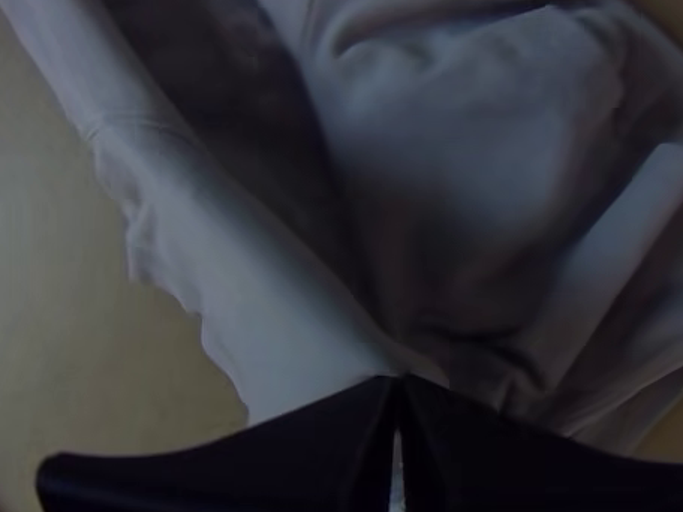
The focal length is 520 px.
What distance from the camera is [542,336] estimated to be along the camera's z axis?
149mm

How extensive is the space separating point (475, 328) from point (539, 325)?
0.068 ft

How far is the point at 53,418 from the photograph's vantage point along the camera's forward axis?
267 mm

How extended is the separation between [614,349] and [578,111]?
80 mm

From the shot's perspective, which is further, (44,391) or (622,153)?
(44,391)

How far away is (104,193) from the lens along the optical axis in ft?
0.795

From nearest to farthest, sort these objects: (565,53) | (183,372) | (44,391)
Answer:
(565,53), (183,372), (44,391)

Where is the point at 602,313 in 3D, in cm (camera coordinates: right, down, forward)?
(8.3, 1.9, 14.9)

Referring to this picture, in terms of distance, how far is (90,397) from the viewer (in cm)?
25.5

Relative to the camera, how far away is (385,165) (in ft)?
0.541

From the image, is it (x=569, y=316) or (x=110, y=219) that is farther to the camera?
(x=110, y=219)

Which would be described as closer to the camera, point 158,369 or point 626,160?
point 626,160

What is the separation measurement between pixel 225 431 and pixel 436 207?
0.486ft

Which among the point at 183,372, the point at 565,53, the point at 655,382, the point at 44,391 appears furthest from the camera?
the point at 44,391

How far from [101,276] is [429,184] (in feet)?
0.583

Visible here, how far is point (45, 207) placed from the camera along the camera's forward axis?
256mm

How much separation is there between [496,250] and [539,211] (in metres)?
0.020

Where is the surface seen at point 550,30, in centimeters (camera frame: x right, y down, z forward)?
(6.5, -7.3, 14.4)

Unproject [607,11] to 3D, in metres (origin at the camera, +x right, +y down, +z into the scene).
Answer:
(0.097, -0.092, 0.157)

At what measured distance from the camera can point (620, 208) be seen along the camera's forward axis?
15.1 cm

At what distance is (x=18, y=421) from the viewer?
0.916ft

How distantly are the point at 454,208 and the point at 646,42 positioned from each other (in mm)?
101

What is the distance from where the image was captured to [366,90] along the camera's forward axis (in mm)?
162
